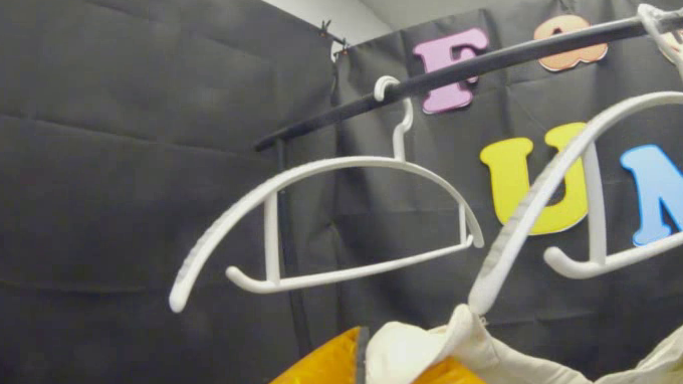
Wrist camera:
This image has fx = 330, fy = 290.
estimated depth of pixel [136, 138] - 66.0 centimeters
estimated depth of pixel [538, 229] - 70.4 centimeters
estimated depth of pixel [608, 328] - 50.5 centimeters
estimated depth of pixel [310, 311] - 87.9 centimeters
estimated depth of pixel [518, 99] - 85.4 centimeters
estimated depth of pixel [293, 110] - 110.6 centimeters
